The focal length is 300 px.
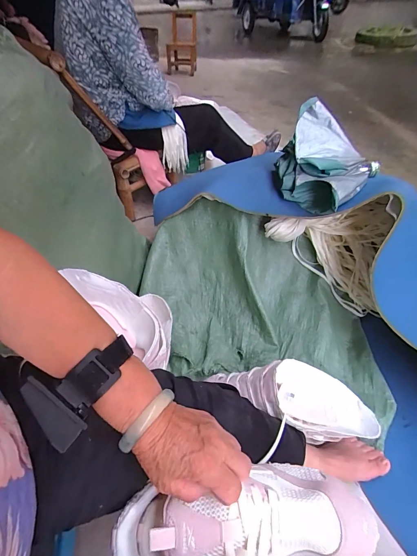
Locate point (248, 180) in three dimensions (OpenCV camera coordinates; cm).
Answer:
(12.2, -29.6, 92.1)

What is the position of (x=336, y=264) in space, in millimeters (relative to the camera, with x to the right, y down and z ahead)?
(351, -37, 832)

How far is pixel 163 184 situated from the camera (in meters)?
1.233

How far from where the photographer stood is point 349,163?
0.752m

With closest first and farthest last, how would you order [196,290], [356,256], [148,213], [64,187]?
[64,187], [356,256], [196,290], [148,213]

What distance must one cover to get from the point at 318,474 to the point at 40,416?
292 millimetres

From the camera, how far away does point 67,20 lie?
0.875m

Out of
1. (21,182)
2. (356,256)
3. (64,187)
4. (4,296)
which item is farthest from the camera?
(356,256)

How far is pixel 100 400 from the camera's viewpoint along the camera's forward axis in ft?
0.869

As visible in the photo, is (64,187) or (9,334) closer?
(9,334)

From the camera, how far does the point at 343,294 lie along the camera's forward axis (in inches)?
34.34

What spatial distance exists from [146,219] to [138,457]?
1.088 m

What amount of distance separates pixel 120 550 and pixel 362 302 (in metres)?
0.789

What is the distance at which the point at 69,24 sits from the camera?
2.888 feet

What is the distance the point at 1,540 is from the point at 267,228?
0.740 meters

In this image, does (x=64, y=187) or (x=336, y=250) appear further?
(x=336, y=250)

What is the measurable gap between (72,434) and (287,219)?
65.8 centimetres

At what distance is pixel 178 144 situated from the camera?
45.62 inches

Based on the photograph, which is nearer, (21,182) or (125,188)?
(21,182)

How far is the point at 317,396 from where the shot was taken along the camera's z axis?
2.062 feet

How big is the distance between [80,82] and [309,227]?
0.844 metres

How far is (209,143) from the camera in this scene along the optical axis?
1.345 metres

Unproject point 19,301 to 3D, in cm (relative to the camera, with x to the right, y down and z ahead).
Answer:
(-15.6, 1.9, 25.2)
